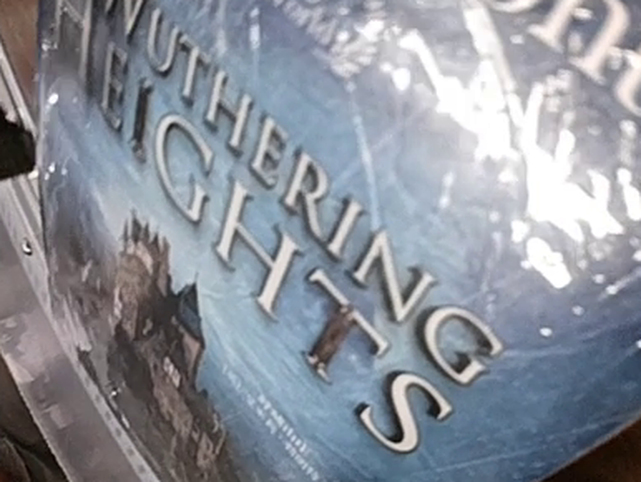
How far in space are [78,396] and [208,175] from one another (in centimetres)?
30.0

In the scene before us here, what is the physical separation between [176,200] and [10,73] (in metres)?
0.204

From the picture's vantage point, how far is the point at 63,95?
4.57 inches

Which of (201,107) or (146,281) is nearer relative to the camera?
(201,107)

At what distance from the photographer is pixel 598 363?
1.98 inches

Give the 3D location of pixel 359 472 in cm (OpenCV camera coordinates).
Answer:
(0.6, 3.6, 8.3)

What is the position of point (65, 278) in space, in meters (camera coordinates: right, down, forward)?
(-0.076, 0.011, 0.157)

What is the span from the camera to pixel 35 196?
0.841 ft

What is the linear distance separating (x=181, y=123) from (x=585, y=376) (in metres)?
0.067

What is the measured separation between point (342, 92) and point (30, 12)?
197mm

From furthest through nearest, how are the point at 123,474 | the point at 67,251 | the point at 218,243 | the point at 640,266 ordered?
the point at 123,474
the point at 67,251
the point at 218,243
the point at 640,266

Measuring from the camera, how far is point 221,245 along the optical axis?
88 millimetres

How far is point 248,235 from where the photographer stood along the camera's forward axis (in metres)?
0.082

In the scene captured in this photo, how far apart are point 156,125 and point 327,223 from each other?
0.129 ft

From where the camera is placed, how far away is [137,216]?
4.19 inches

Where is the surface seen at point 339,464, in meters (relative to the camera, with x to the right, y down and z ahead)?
(0.003, 0.036, 0.086)

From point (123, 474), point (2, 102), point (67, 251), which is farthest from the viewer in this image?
point (123, 474)

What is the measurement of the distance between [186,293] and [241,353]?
1.6cm

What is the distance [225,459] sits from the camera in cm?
11.9

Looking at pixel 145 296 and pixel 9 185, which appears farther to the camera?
pixel 9 185

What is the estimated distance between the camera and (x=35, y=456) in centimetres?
75.4

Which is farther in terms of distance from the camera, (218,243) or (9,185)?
(9,185)

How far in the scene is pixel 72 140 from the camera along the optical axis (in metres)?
0.119
